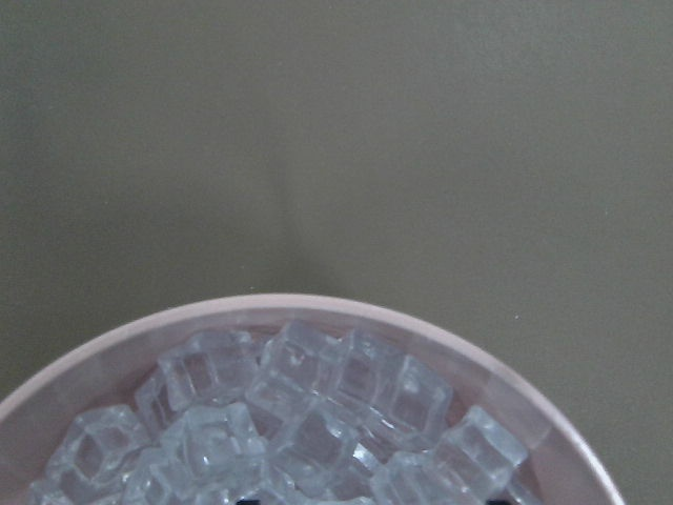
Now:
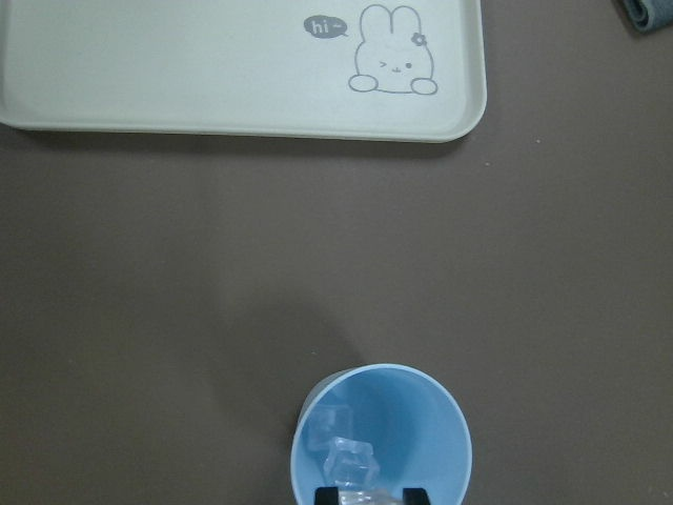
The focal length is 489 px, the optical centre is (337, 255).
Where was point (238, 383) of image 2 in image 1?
out of view
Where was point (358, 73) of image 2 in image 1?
out of view
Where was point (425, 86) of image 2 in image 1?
out of view
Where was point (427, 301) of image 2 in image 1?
out of view
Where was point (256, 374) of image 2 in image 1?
out of view
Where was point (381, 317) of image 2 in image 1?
out of view
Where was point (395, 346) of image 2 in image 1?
out of view
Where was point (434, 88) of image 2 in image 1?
out of view
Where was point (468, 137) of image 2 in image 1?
out of view
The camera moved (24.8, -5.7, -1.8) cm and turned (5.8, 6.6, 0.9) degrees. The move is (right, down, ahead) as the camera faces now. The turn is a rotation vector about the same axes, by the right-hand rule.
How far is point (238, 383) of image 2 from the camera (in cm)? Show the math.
Match in image 1: out of view, so can't triangulate
Depth ≈ 27.6 cm
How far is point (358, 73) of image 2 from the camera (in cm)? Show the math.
Match in image 1: out of view, so can't triangulate
Depth ≈ 31.5 cm
